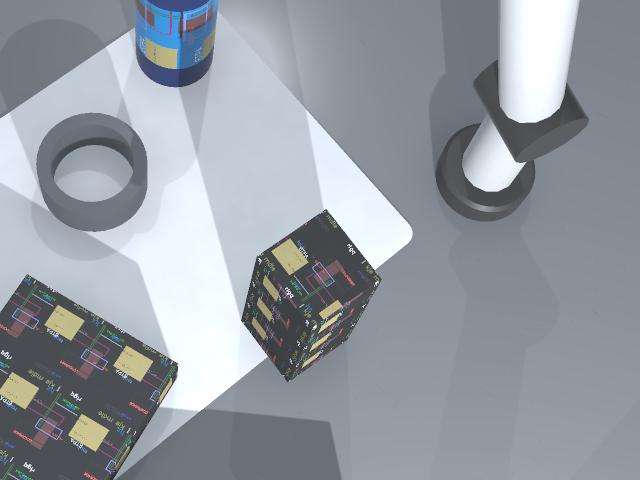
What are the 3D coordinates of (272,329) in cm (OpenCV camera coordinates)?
(-4.1, 7.7, 109.0)

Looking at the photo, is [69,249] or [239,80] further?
[239,80]

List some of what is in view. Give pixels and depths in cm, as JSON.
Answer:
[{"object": "box", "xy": [307, 294], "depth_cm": 98.8}]

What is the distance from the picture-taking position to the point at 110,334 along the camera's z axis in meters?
1.10

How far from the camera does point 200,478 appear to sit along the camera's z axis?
1.12 meters

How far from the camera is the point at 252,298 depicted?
1086 millimetres

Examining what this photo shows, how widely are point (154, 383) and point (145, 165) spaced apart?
0.674ft

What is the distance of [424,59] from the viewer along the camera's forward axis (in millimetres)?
1289

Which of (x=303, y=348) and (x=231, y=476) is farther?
(x=231, y=476)

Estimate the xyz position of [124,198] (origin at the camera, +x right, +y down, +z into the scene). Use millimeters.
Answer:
(-177, -38, 1148)

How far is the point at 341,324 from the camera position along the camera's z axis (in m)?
1.07

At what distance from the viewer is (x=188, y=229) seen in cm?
119.7

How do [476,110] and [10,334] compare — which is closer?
[10,334]

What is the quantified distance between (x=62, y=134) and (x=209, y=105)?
155 millimetres

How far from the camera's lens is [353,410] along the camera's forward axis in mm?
1162

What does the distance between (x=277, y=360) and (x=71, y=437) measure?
0.643 ft

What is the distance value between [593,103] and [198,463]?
54.1 cm

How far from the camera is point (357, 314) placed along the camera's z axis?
1079 millimetres
